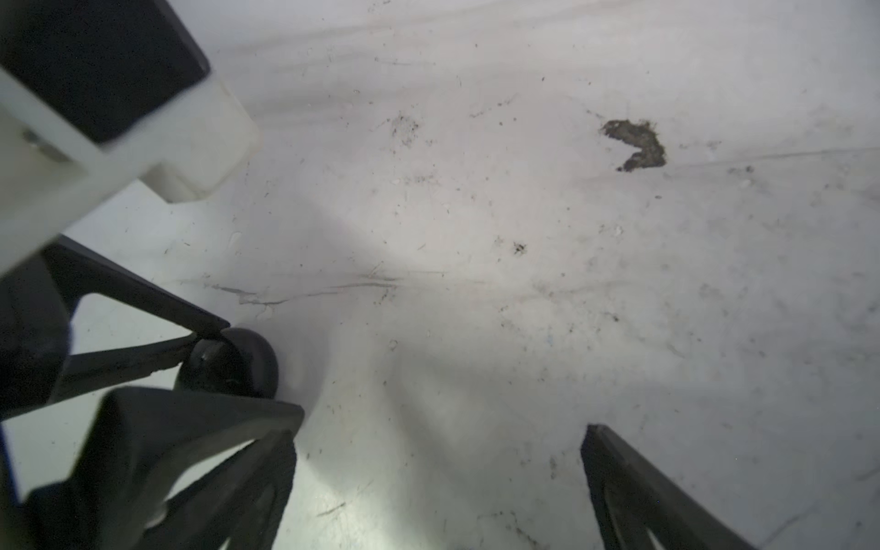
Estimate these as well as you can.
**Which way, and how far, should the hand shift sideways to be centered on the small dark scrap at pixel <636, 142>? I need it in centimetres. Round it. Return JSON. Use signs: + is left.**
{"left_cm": -10}

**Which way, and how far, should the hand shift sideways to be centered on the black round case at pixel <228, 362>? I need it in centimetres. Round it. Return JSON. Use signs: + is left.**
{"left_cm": 10}

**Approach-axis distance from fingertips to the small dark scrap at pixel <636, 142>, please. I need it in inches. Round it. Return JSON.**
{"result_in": 4}

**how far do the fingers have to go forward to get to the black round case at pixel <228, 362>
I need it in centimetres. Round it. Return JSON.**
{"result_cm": 5}

